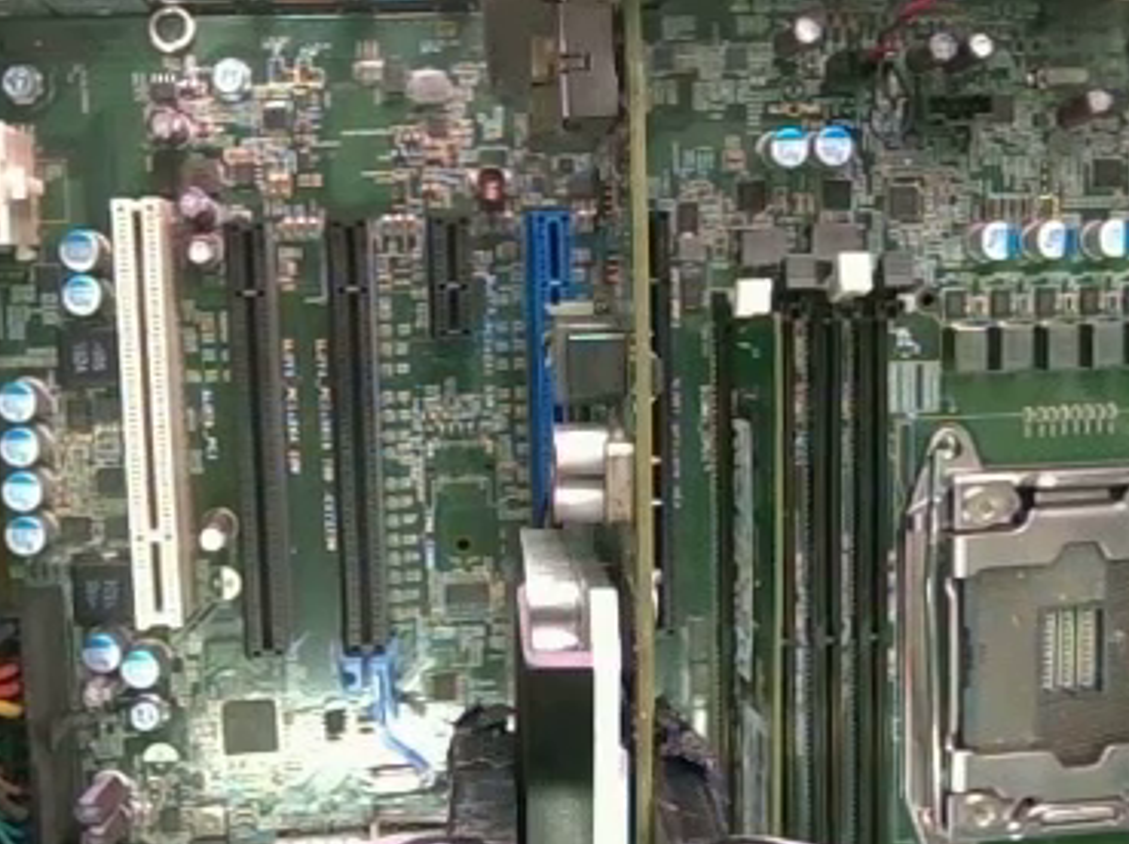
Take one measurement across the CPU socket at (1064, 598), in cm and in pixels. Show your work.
Actual span: about 8.4 cm
Endpoints: (1062, 466), (1070, 832)
Apparent span = sqrt((1070 - 1062)^2 + (832 - 466)^2) = 366 px
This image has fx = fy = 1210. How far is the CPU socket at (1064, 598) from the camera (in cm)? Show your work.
Distance = focal length * actual span / apparent span = 1210 * 8.4 / 366 = 27.8 cm
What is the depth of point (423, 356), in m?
0.254
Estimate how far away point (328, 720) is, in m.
0.258
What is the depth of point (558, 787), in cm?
13.4
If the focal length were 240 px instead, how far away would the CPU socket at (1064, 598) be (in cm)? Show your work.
Distance = focal length * actual span / apparent span = 240 * 8.4 / 366 = 5.5 cm
